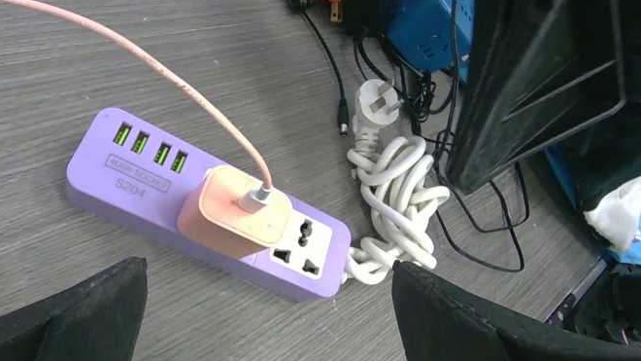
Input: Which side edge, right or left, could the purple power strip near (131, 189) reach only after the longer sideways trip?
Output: Right.
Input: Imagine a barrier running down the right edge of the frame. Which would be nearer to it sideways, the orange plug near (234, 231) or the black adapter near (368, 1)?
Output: The black adapter.
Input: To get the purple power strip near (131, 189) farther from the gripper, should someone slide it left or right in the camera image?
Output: Left.
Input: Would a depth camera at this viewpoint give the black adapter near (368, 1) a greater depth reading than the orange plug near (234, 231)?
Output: Yes.
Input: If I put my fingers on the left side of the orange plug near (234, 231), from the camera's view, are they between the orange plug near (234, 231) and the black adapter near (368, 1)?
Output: No.
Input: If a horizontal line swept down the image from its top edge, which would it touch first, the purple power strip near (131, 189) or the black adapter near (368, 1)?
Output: The black adapter.
